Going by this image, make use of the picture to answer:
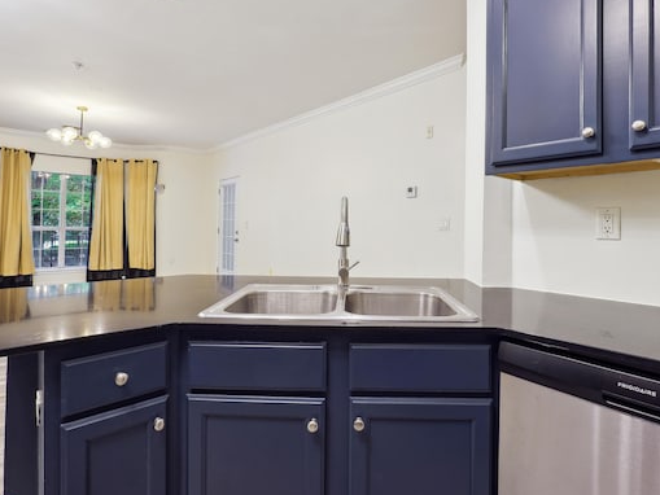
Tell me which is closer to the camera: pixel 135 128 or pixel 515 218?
pixel 515 218

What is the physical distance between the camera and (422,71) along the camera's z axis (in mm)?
3641

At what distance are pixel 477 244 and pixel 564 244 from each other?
355 mm

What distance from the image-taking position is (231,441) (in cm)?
114

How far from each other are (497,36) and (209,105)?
409 centimetres

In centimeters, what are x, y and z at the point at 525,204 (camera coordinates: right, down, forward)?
(84, -19, 167)

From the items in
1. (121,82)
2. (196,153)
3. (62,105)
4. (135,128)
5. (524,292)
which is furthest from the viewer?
(196,153)

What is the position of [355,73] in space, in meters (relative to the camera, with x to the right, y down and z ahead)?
(0.25, -1.64, 3.76)

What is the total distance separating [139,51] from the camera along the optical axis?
3.42 meters

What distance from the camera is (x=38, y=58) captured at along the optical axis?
365cm

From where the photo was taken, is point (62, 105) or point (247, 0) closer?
point (247, 0)

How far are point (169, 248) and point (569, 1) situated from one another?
7.17 metres

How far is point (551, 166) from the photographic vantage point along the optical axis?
1315mm

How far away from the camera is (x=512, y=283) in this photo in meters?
1.72

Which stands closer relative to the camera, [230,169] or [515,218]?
[515,218]

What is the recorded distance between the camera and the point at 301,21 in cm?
288

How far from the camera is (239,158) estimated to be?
6554 mm

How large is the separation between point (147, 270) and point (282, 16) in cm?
571

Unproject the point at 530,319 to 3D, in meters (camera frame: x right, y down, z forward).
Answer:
(0.59, 0.21, 1.13)

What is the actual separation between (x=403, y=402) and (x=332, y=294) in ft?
2.31

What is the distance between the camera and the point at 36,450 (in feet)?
3.78

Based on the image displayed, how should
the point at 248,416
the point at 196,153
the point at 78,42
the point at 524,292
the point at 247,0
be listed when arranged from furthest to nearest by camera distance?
1. the point at 196,153
2. the point at 78,42
3. the point at 247,0
4. the point at 524,292
5. the point at 248,416

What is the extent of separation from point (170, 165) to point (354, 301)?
6619 millimetres
